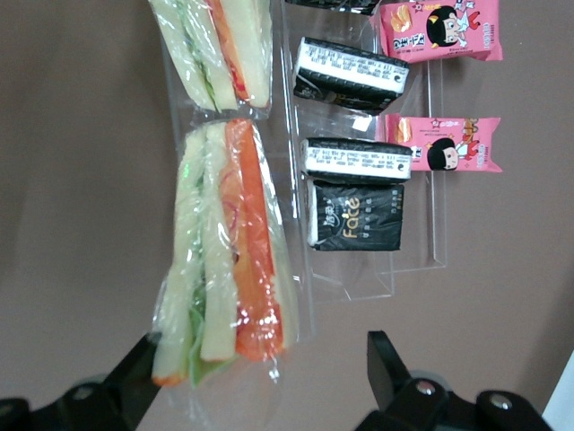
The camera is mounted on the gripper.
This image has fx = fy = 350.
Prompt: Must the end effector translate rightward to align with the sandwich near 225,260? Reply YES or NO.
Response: NO

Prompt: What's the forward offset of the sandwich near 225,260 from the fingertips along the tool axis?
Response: 5 mm

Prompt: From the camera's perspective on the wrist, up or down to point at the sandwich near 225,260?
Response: Up

